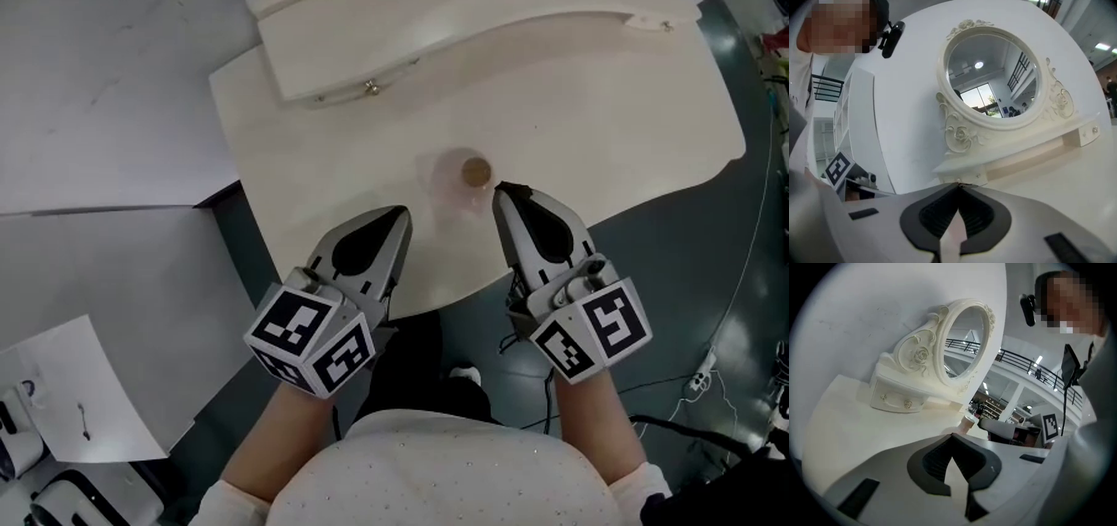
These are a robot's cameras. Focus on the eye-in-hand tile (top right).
* **dist the point at column 901, row 138 to the point at column 879, row 127 (millimetres):** 319
* **the point at column 879, row 127 depth (from camera) (millimetres):** 708
* **larger camera distance the point at column 915, row 113 or the point at column 970, row 169:** point at column 915, row 113
* **the point at column 886, row 124 depth estimate (millimetres):** 670
* **camera-nearest of the point at column 956, row 137 and the point at column 947, row 166:** point at column 947, row 166
